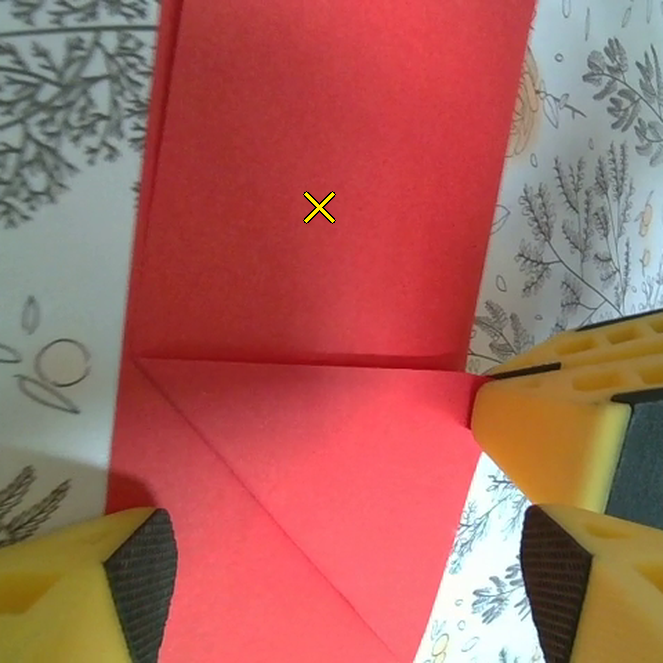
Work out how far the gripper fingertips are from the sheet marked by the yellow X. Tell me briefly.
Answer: roughly 6.0 cm
